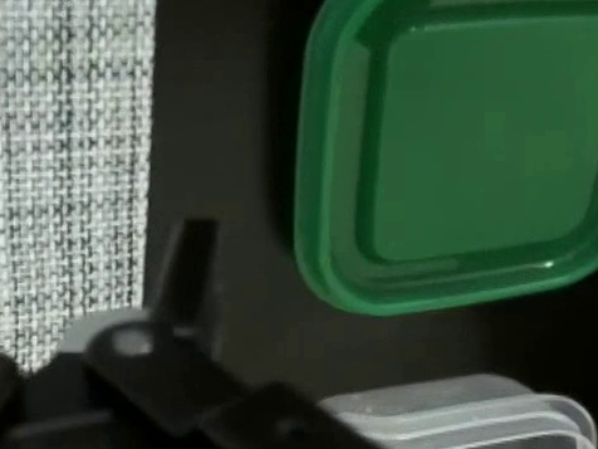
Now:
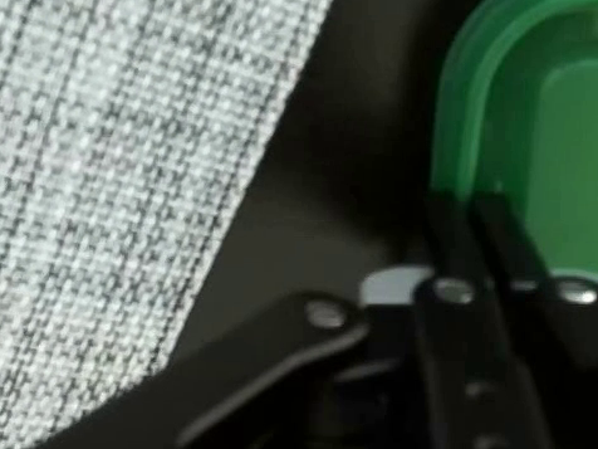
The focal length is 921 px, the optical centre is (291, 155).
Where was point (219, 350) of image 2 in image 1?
on the gripper
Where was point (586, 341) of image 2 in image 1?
on the gripper
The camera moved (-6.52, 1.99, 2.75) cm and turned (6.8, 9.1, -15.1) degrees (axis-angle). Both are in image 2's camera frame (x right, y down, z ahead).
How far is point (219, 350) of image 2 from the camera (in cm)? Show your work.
Same point in image 1: it moves with the camera, so can't triangulate
Depth: about 11.2 cm
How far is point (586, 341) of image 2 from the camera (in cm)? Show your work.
Same point in image 1: it moves with the camera, so can't triangulate
Depth: about 11.5 cm
